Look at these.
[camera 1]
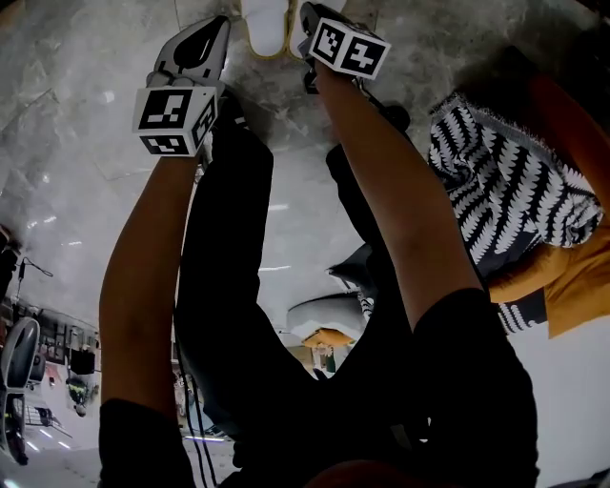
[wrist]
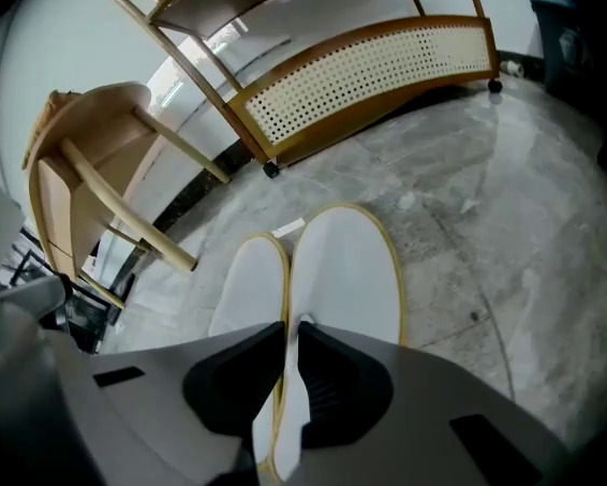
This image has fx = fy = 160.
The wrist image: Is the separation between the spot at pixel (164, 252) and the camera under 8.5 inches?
no
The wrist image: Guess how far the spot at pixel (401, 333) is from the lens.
about 4.6 inches
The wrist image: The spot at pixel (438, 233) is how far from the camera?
about 5.3 inches
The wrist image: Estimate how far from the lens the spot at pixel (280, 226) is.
about 10.0 inches
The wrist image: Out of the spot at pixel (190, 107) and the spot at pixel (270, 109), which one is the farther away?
the spot at pixel (190, 107)
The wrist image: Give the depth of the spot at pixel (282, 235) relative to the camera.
about 9.4 inches
